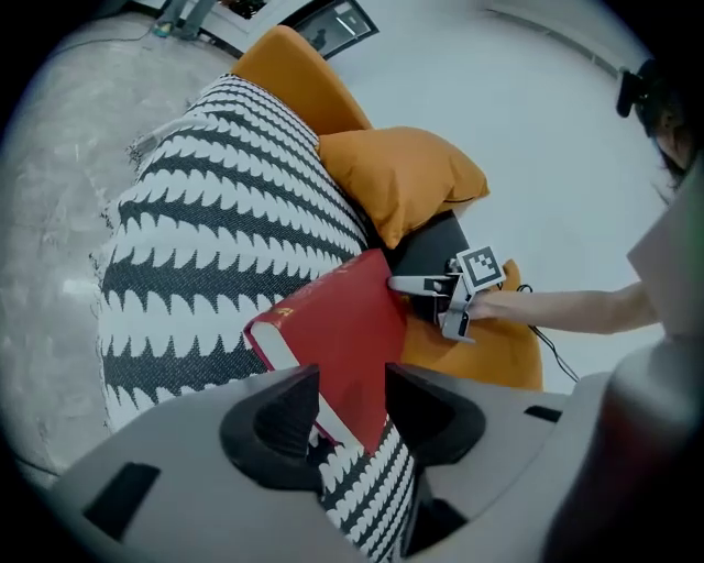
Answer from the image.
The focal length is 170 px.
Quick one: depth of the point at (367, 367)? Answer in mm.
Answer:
Around 172 millimeters.
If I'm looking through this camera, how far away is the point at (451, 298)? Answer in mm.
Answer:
Estimated at 243 millimeters.
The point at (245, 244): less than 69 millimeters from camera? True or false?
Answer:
false
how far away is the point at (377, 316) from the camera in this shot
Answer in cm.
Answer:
About 23.1 centimeters.
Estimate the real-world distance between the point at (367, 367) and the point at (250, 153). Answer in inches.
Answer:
It's about 12.3 inches.
